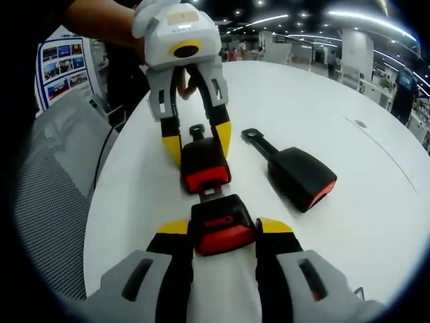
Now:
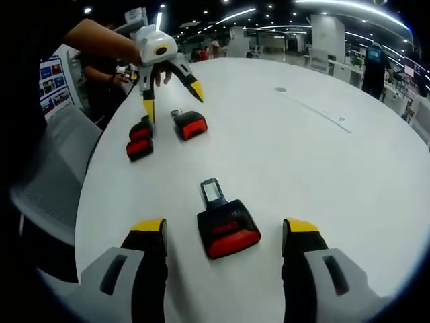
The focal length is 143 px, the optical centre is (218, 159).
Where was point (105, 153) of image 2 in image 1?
[124, 188]
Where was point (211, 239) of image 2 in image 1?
on the gripper
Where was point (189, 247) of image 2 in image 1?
out of view
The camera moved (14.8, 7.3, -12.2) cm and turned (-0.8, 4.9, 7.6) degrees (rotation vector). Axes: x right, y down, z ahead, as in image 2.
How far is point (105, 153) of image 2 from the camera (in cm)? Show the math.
Match in image 1: (124, 188)
Lens distortion: too large to triangulate
Depth ≈ 28.4 cm
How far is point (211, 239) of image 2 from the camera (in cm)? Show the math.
Match in image 1: it moves with the camera, so can't triangulate
Depth ≈ 10.4 cm
